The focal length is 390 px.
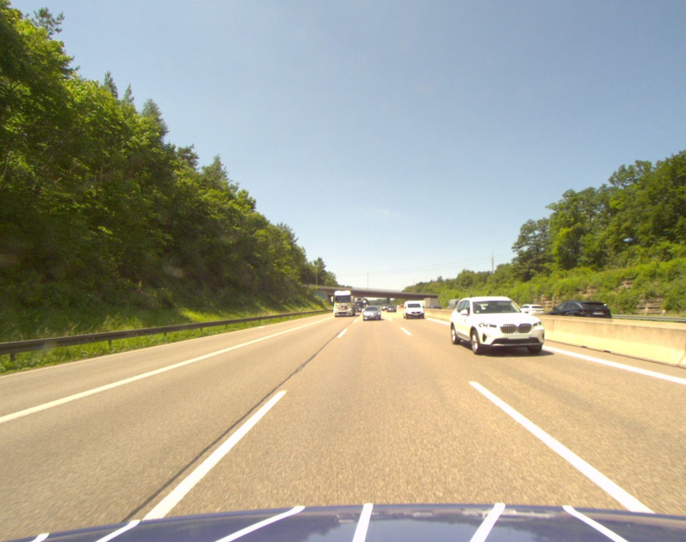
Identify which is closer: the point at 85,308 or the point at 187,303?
the point at 85,308

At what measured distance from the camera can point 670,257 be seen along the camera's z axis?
40971 mm

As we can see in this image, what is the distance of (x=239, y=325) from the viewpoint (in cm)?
2933

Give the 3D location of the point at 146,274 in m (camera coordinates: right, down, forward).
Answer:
(-16.11, 0.48, 33.52)

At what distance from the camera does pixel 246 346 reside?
1681 cm

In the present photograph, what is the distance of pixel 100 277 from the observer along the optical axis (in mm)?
27131

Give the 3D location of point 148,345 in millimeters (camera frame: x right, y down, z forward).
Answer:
(-8242, 3248, 16985)

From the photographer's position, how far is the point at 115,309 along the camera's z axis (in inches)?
856

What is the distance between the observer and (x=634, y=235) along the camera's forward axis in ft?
206

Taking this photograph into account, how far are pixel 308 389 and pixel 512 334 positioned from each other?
708cm

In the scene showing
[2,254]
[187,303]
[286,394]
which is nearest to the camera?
[286,394]

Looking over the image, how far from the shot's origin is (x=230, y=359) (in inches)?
495

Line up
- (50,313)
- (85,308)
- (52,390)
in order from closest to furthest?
(52,390)
(50,313)
(85,308)

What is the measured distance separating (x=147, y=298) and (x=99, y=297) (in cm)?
271

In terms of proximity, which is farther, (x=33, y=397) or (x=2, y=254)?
(x=2, y=254)

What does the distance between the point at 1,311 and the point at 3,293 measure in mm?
2880

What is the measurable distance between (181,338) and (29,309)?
19.7 ft

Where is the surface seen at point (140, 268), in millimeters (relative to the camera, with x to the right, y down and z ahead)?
(-17001, 9, 34384)

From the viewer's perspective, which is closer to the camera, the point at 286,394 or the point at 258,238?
the point at 286,394

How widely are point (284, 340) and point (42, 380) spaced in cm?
984

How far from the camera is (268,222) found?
77340 millimetres

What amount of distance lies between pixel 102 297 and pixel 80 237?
15.5ft

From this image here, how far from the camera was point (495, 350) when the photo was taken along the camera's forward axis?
12.2 metres
